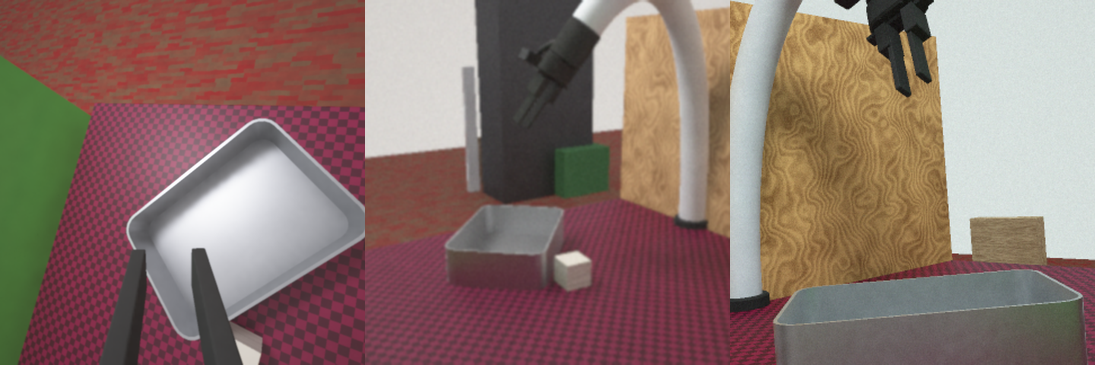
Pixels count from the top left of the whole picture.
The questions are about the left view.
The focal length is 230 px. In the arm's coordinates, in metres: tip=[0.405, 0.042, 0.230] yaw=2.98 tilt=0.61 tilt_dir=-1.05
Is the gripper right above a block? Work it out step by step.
Block: at (247, 344)
Going straight down, the gripper lands at: (240, 245)
Error right in the image ≈ 0.003 m
Error up in the image ≈ -0.126 m
Image right, in the arm's axes = (cos(yaw), sin(yaw)) = (cos(2.98), sin(2.98)) = (-0.987, 0.161)
Image up, in the arm's axes = (-sin(yaw), cos(yaw)) = (-0.161, -0.987)
Move = error right · image right + error up · image up = 0.003 · (-0.987, 0.161) + (-0.126) · (-0.161, -0.987) = (0.017, 0.125) m
Goal = tip + move = (0.405, 0.042) + (0.017, 0.125) = (0.422, 0.167) m
Length of the move = √(0.017² + 0.125²) = 0.126 m
Lined up (within 0.02 m)? 0.126 ≥ 0.02, so no
